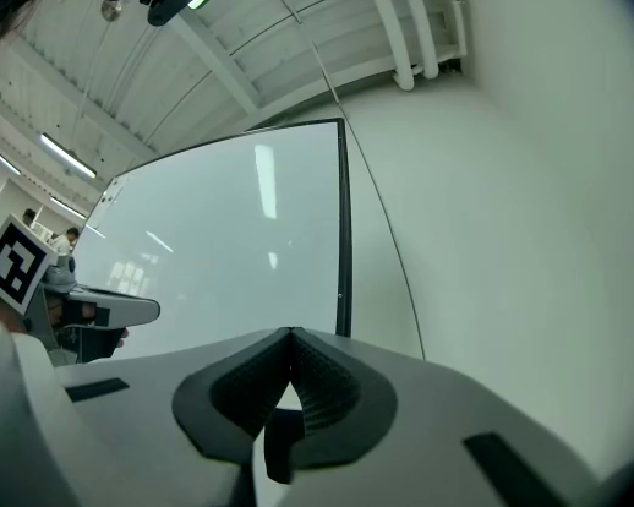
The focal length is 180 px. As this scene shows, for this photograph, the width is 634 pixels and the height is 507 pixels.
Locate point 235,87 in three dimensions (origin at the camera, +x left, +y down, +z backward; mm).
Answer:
(603, -1290, -1021)

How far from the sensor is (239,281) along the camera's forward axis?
312mm

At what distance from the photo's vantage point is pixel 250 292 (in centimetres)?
30.1

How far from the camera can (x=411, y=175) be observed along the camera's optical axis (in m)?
0.687

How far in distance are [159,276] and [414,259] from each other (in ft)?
2.324

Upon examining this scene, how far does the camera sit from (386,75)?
3.468 feet

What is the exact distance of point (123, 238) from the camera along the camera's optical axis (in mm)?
409

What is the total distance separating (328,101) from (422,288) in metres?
1.567

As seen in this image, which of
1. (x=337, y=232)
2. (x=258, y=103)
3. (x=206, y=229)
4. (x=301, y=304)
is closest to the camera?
(x=301, y=304)

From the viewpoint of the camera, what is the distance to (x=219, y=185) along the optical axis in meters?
0.419

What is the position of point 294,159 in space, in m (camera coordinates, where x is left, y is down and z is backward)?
(0.051, -0.225, -0.408)

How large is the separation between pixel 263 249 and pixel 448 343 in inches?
21.18

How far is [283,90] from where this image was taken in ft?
4.021

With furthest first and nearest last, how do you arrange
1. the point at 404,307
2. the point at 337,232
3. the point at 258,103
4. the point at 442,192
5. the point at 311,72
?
the point at 258,103 > the point at 311,72 > the point at 442,192 > the point at 404,307 > the point at 337,232

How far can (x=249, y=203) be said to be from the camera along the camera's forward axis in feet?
1.238

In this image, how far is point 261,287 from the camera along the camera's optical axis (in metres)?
0.301

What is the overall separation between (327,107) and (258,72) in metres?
0.666

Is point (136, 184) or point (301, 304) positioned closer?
point (301, 304)

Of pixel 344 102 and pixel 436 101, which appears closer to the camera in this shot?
pixel 436 101

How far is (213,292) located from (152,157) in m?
2.845

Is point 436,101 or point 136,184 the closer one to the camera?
point 136,184

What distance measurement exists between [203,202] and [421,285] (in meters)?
0.653

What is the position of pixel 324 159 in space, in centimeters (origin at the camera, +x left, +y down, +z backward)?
(-2.2, -21.2, -39.1)
